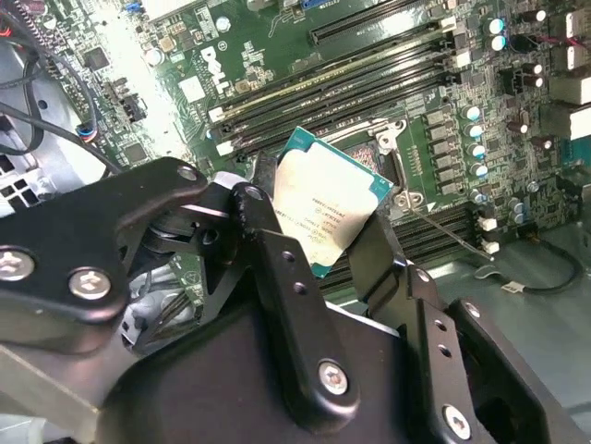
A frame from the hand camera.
- The cpu at column 323, row 208 — depth? Roughly is fine.
- 15 cm
- Of the surface at column 410, row 315 and the surface at column 485, row 178, which has the smaller depth?
- the surface at column 410, row 315
- Which one is farther, camera-wise: the surface at column 286, row 359 or the surface at column 554, row 117?
- the surface at column 554, row 117
- I want to know how far the surface at column 54, row 343 is from the camera. Roughly is fine.
- 6 cm
- How far does the camera sit from the surface at column 35, row 166? Roughly is fine.
- 26 cm
- What distance is the surface at column 484, row 175 from the camera at? Roughly is fine.
- 25 cm
- Kindly provide the distance between the cpu at column 323, row 208 and the surface at column 35, row 166. Roughly is fine.
- 23 cm
